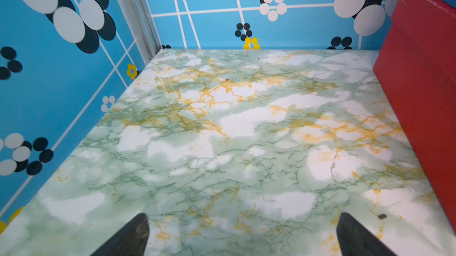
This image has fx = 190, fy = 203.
**The red shoebox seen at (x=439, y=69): how far in front of the fingers, along the direction the hand points?**
Roughly 12.3 cm.

**Sideways distance, fingertips to the red shoebox?**
19.4 cm to the right.

**To point directly at the red shoebox, which way does the arm need to shift in the wrist camera view, upward or downward?**
Up.

